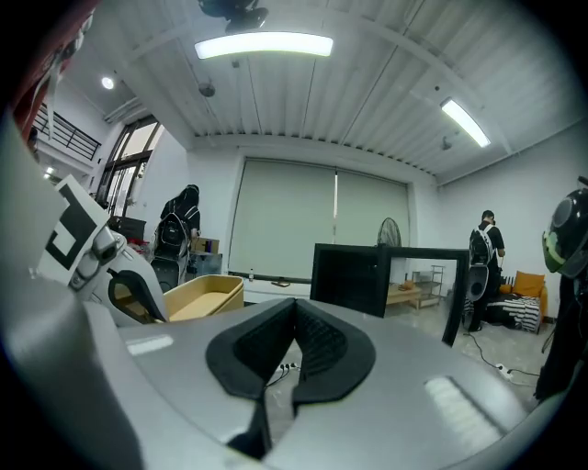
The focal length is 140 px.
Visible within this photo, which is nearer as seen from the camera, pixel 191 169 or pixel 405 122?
pixel 405 122

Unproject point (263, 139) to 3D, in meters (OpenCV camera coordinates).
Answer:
(-0.588, -1.680, 2.226)

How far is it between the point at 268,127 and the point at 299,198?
139.9cm

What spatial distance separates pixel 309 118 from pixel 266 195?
148.0cm

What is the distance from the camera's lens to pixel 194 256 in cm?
142.3

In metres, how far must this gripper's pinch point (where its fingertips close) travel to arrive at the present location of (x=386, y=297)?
0.608

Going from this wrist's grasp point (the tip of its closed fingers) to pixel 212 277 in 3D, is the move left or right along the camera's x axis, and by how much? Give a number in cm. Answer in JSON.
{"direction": "left", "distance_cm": 17.8}

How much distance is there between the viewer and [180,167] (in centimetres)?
215.0

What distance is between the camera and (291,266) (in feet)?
7.640

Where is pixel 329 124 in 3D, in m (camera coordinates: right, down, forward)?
(0.553, -1.757, 1.895)

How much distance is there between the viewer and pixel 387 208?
2.599 metres

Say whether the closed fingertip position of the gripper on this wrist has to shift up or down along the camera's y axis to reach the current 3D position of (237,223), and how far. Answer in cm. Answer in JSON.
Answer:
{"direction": "up", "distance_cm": 19.9}

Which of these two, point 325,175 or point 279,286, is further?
point 325,175

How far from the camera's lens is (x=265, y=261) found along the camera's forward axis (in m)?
2.293

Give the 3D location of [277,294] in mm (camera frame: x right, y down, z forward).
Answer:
(-266, 902, 1892)

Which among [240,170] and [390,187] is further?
[390,187]

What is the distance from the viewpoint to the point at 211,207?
6.987 feet

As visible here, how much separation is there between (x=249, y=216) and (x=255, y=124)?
162.1cm

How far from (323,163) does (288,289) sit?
2405mm

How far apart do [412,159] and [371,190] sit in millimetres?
1239

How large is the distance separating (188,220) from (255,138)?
6.228 feet

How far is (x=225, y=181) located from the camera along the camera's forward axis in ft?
7.214

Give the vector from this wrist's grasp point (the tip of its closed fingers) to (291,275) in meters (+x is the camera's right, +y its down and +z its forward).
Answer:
(-0.057, 0.703, 2.206)

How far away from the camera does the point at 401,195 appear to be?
2.674 meters

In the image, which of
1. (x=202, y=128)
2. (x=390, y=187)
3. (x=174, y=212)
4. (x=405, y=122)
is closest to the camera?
(x=174, y=212)

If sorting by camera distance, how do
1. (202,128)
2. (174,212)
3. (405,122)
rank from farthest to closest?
(202,128), (405,122), (174,212)

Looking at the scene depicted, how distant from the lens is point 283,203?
7.990ft
